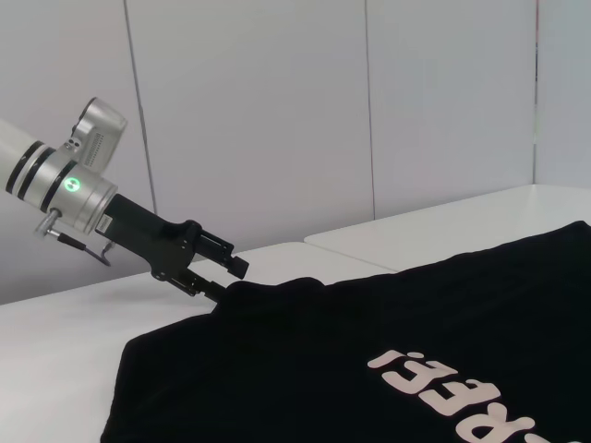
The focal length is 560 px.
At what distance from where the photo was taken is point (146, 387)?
1.449 ft

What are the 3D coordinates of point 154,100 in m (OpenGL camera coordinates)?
(-0.211, 0.178, -0.812)

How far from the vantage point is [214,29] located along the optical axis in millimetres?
834

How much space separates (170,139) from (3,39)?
0.244 metres

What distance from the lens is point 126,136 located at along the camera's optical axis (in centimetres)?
80.2

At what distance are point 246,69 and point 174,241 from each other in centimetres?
39.1

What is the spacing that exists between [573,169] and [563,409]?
0.825 m

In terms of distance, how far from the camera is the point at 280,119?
2.969ft

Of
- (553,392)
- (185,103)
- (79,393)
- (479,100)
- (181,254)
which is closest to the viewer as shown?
(553,392)

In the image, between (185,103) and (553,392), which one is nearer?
(553,392)

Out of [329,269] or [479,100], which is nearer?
[329,269]

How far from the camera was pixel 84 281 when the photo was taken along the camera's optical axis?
804 mm

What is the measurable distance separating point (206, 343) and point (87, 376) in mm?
103

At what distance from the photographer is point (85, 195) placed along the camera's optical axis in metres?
0.541

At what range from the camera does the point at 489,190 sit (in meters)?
1.131

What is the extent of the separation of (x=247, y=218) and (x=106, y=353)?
1.348 feet

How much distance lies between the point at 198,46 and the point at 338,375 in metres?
0.570

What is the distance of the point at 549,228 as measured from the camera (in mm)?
838

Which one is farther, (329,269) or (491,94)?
(491,94)

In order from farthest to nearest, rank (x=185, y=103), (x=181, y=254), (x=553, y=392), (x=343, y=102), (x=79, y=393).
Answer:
(x=343, y=102), (x=185, y=103), (x=181, y=254), (x=79, y=393), (x=553, y=392)

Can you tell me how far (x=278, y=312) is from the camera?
1.855 feet

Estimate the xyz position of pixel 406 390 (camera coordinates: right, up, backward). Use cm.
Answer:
(7.8, -12.3, -41.4)

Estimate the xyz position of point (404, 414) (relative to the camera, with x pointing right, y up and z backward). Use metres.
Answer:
(0.070, -0.131, -0.384)
